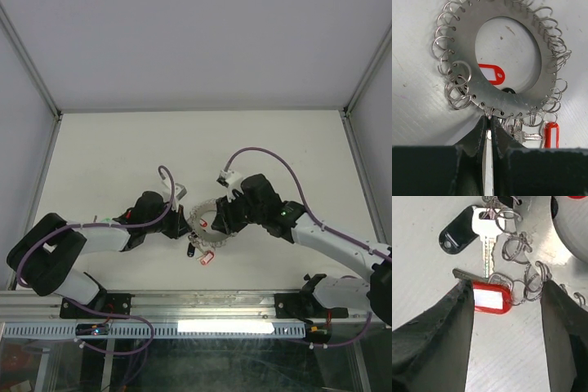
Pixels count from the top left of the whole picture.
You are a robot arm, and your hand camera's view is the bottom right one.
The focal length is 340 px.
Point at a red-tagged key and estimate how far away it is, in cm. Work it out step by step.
Position in the image: (490, 297)
Edge pixels: (489, 313), (493, 283)
Size in pixels = √((493 − 489)² + (313 − 283)²) = 30 px
True size ≈ 2.3 cm
Depth = focal length × true size / size in pixels = 340 × 2.3 / 30 = 26.1 cm
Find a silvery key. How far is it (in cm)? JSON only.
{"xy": [485, 245], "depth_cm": 26.1}
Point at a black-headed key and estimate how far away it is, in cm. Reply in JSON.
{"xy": [459, 233], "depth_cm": 26.4}
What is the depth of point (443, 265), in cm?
27.7
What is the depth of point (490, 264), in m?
0.260
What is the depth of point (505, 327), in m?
0.259
